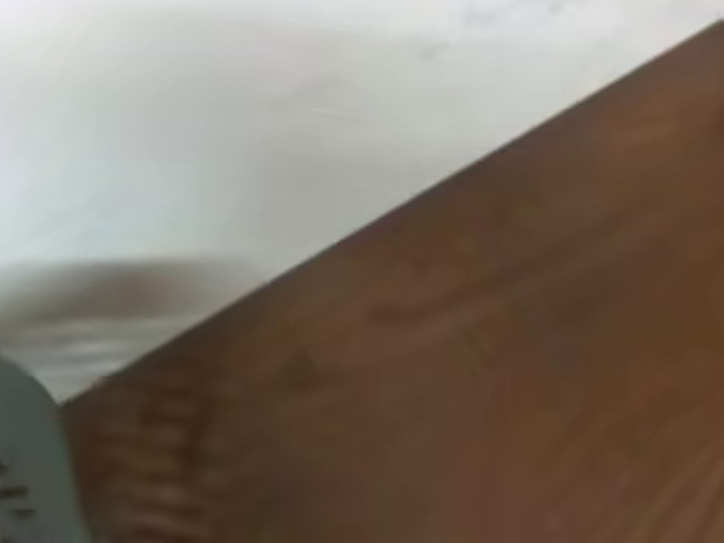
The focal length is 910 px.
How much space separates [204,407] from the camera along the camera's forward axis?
25.82 inches

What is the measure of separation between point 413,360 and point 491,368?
0.06 meters

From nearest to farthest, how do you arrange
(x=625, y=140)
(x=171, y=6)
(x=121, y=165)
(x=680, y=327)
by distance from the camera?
1. (x=171, y=6)
2. (x=121, y=165)
3. (x=680, y=327)
4. (x=625, y=140)

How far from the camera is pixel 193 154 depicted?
58.3cm

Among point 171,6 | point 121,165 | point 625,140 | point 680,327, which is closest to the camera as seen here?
point 171,6

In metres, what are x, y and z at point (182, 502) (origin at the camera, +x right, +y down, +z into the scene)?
(-0.121, 0.158, 0.620)

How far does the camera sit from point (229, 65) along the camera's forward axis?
55.0 centimetres

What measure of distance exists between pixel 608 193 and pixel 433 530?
11.42 inches

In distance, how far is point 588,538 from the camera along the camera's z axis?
21.52 inches

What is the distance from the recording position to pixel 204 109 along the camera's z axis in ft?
1.85

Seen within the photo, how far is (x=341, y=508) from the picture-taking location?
593 mm

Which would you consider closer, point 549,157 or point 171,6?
point 171,6

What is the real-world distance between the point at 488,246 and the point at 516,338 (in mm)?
82

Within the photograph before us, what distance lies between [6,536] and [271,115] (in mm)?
294

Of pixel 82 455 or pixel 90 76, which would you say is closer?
pixel 90 76

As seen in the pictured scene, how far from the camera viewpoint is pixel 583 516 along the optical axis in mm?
554

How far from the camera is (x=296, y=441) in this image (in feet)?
2.06

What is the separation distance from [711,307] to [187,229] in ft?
1.20

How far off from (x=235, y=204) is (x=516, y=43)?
0.23m

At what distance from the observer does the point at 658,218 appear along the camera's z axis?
26.10 inches

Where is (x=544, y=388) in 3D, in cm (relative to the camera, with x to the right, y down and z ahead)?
(12.6, 8.0, 60.8)

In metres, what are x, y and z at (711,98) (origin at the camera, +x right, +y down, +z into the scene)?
(0.281, -0.138, 0.712)

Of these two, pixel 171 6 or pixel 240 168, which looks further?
pixel 240 168
